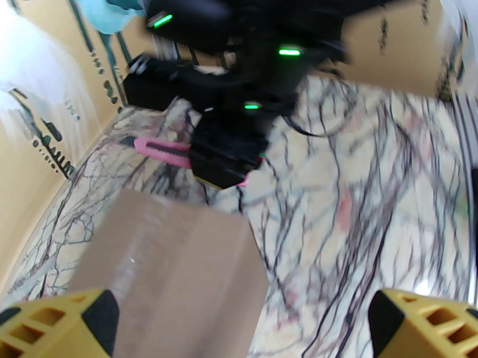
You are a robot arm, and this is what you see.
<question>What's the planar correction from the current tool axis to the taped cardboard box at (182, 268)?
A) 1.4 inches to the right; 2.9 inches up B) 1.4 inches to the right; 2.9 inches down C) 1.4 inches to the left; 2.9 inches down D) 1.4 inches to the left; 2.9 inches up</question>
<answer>C</answer>
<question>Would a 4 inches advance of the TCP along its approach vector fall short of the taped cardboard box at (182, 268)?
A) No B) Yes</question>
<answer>A</answer>
